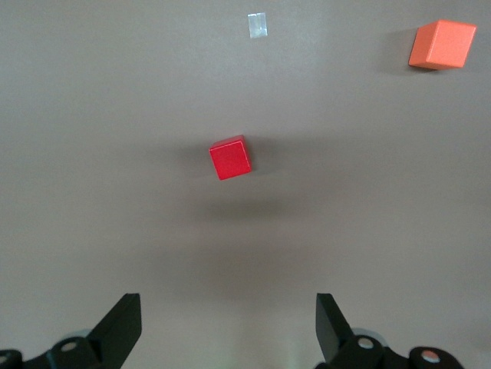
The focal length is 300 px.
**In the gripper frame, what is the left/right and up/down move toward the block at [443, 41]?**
right by 25.5 cm / up by 22.6 cm

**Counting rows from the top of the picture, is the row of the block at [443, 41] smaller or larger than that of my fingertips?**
smaller

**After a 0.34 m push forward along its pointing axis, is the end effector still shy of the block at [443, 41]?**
no

